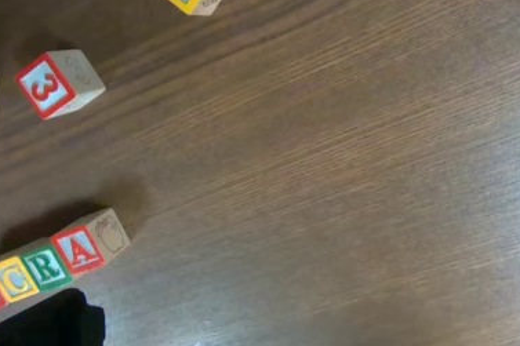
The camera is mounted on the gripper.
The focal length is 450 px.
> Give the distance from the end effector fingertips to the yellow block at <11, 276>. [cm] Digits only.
29.6
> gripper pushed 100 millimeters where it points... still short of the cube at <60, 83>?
Yes.
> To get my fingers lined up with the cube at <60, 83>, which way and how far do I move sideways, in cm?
left by 14.5
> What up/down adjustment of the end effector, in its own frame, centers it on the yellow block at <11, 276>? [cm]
down by 13.2
